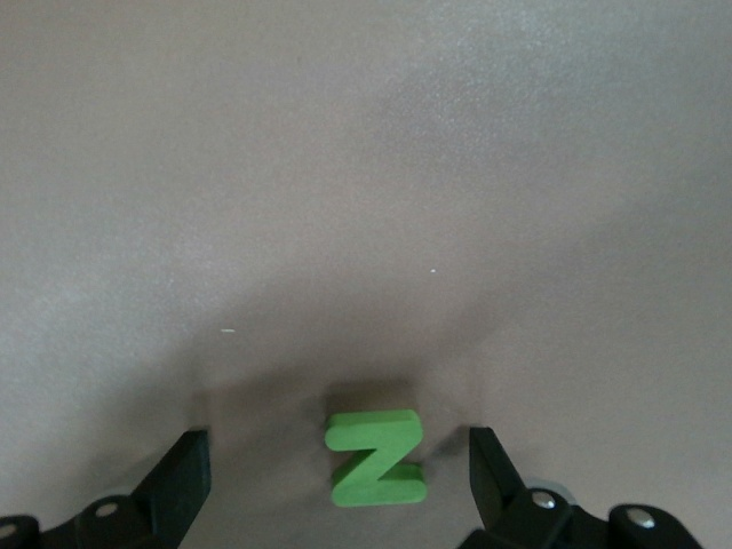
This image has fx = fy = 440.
I want the one farther from the camera, the spot at <546, 480> or the spot at <259, 52>.
[A] the spot at <259, 52>
[B] the spot at <546, 480>
-> [B]
Work out how far the spot at <100, 77> is from the camera's viewpoint.
[A] 19.1 centimeters
[B] 9.5 centimeters
[C] 27.2 centimeters
[D] 13.5 centimeters
-> [D]
Is the distance from the camera to the spot at <522, 508> smaller than the distance from the camera to the spot at <278, 309>?
[A] No
[B] Yes
-> [B]
Now find how far the spot at <259, 52> is from the spot at <675, 269>.
[A] 3.8 centimeters
[B] 14.9 centimeters
[C] 7.5 centimeters
-> [B]
I'm wondering how far the spot at <100, 77> is from the spot at <1, 209>.
[A] 2.9 centimeters
[B] 1.6 centimeters
[C] 5.4 centimeters
-> [C]
The spot at <546, 480> to the spot at <278, 309>, how far?
[A] 94.2 centimeters
[B] 22.6 centimeters
[C] 11.0 centimeters
[D] 46.1 centimeters
-> [C]
From the camera, how far is the spot at <675, 269>?
[A] 5.9 centimeters
[B] 14.2 centimeters
[C] 22.1 centimeters
[D] 9.2 centimeters
-> [B]
What's the depth of the spot at <1, 209> in this frame?
[A] 26.4 centimeters
[B] 14.1 centimeters
-> [B]
